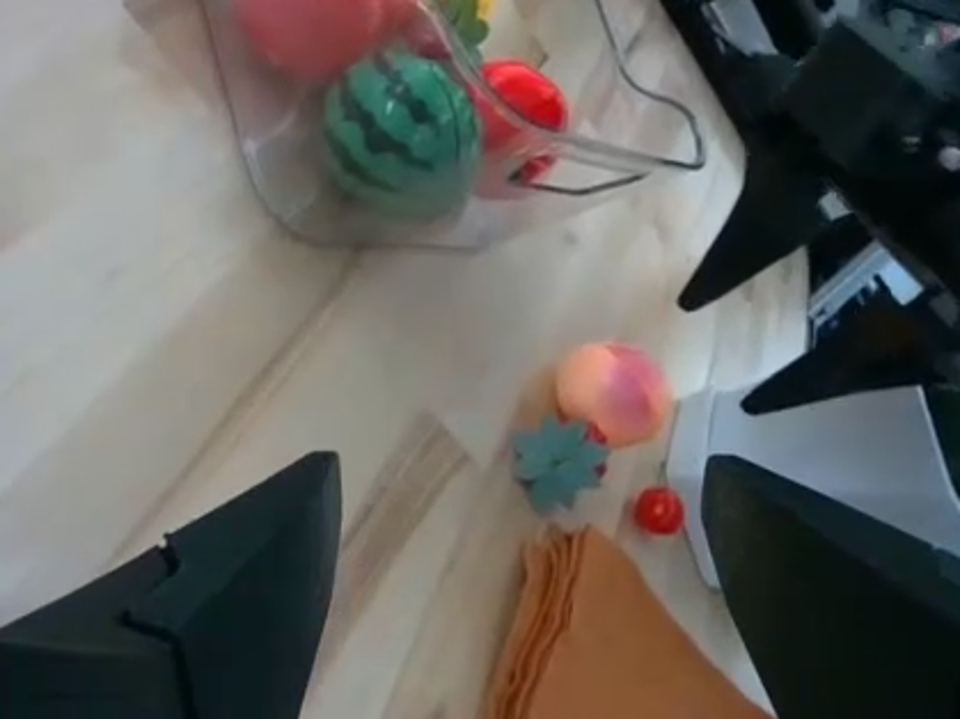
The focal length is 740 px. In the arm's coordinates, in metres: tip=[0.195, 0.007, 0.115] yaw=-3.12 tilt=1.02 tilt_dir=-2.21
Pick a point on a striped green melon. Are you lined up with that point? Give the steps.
Striped green melon: pixel (399, 133)
Going straight down, the gripper lands at: (165, 560)
Error right in the picture ≈ 0.045 m
Error up in the picture ≈ 0.141 m
Picture right, in the arm's axes = (cos(yaw), sin(yaw)) = (cos(-3.12), sin(-3.12)) = (-1.000, -0.022)
Picture up, in the arm's axes = (-sin(yaw), cos(yaw)) = (0.022, -1.000)
Move = error right × picture right + error up × picture up = 0.045 × (-1.000, -0.022) + 0.141 × (0.022, -1.000) = (-0.042, -0.142) m
New position = tip + move = (0.195, 0.007) + (-0.042, -0.142) = (0.153, -0.135) m
Length of the move = √((-0.042)² + (-0.142)²) = 0.148 m
Lined up (within 0.02 m)? 0.148 ≥ 0.02, so no
